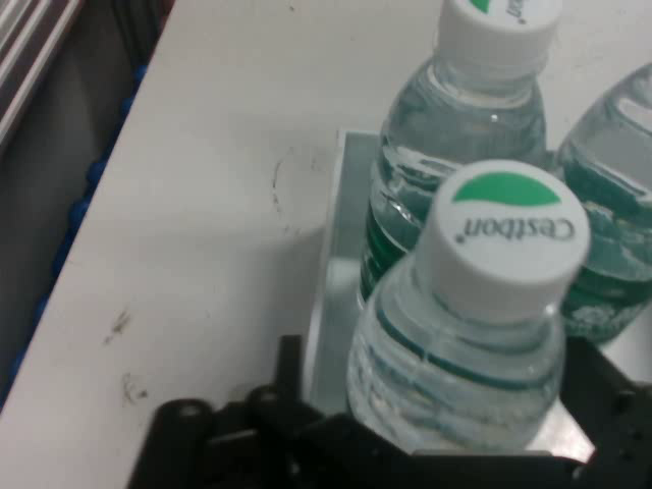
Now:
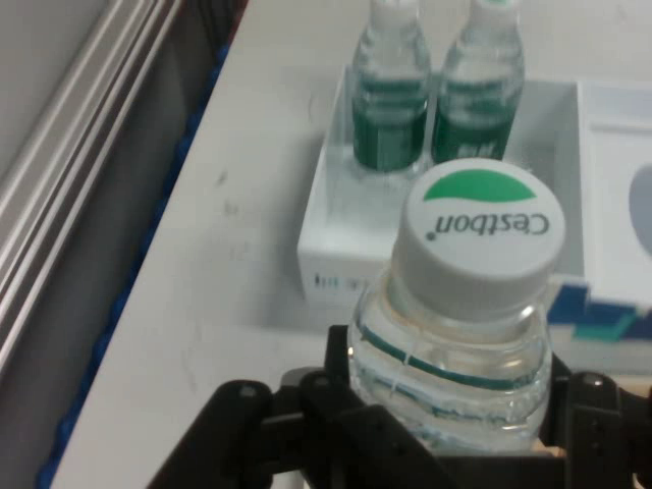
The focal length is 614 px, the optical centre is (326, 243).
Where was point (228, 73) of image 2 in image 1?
[139, 123]
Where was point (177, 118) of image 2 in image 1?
[82, 157]
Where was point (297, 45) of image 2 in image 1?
[253, 77]
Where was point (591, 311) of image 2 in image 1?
out of view
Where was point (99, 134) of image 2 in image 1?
out of view
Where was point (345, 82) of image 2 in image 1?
[348, 157]
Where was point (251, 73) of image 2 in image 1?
[177, 123]
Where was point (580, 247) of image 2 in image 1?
out of view
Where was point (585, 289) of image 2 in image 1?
out of view
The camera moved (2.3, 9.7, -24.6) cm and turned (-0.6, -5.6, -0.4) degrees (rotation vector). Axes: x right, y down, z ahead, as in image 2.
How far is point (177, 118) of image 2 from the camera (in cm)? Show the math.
Match in image 1: (82, 157)
Lens distortion: small
Without the rotation = (82, 157) rotated by (0.6, 5.6, 0.4) degrees = (149, 152)
Disparity in y = 152 - 118 = 34 px
Pixels from centre = 152 - 243 = -91 px
Depth = (focal length * move down - pixels from centre * move ahead) / disparity = (614 * 9.7 - (-91) * (-24.6)) / 34 = (5955.8 - 2238.6) / 34 = 3717.2 / 34 = 109.3 cm
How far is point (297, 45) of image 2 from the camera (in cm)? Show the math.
Match in image 1: (253, 77)
Lens distortion: small
Without the rotation = (253, 77) rotated by (0.6, 5.6, 0.4) degrees = (314, 71)
Disparity in y = 71 - 45 = 26 px
Pixels from centre = 71 - 243 = -172 px
Depth = (focal length * move down - pixels from centre * move ahead) / disparity = (614 * 9.7 - (-172) * (-24.6)) / 26 = (5955.8 - 4231.2) / 26 = 1724.6 / 26 = 66.3 cm
